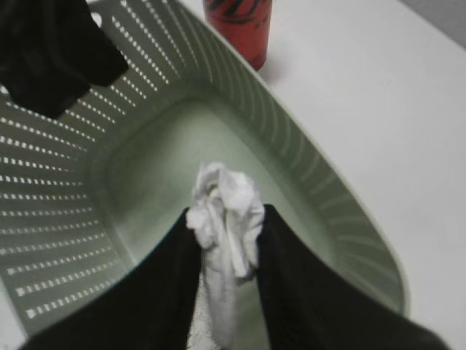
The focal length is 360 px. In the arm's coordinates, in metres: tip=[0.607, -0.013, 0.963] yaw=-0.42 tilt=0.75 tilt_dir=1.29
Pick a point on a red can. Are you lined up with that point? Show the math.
Red can: pixel (238, 26)
Spot straight below the gripper: (231, 236)
Offset right in the image ≈ -0.006 m
Offset up in the image ≈ 0.179 m
Image right, in the arm's axes = (cos(yaw), sin(yaw)) = (cos(-0.42), sin(-0.42)) = (0.913, -0.408)
Image up, in the arm's axes = (-sin(yaw), cos(yaw)) = (0.408, 0.913)
Move = offset right * image right + offset up * image up = -0.006 * (0.913, -0.408) + 0.179 * (0.408, 0.913) = (0.068, 0.166) m
Target = tip + move = (0.607, -0.013) + (0.068, 0.166) = (0.675, 0.153) m
Length of the move = sqrt(0.068^2 + 0.166^2) = 0.179 m
Lined up (within 0.02 m)? 0.179 >= 0.02, so no
